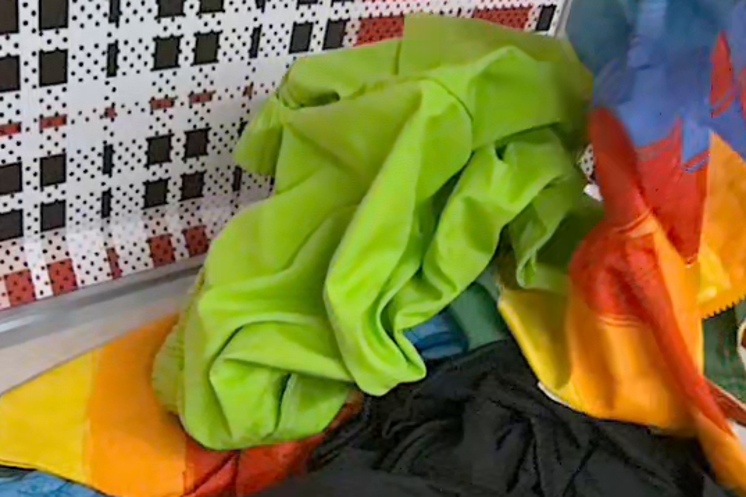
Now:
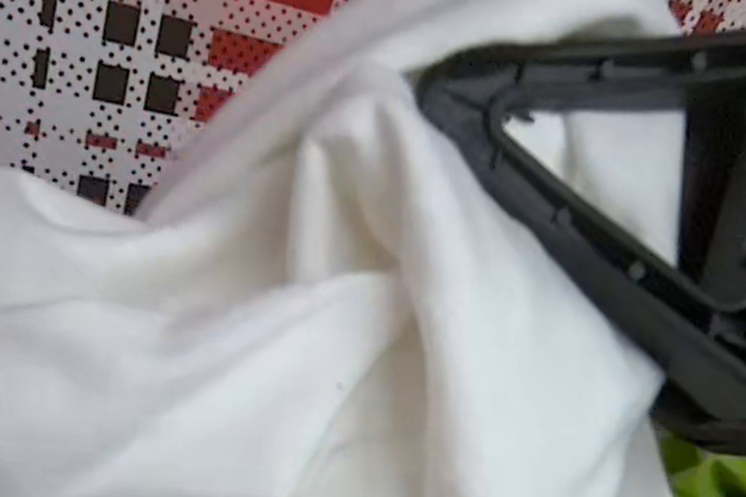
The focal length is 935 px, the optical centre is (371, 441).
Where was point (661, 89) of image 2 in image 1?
moved
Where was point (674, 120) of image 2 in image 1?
moved
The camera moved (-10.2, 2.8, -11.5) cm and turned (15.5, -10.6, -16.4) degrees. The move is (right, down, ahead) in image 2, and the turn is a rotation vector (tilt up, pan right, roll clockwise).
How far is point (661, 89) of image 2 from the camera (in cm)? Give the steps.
Match in image 1: it moved, so can't triangulate
Depth ≈ 15.7 cm
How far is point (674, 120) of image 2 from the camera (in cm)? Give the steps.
Match in image 1: it moved, so can't triangulate
Depth ≈ 16.2 cm
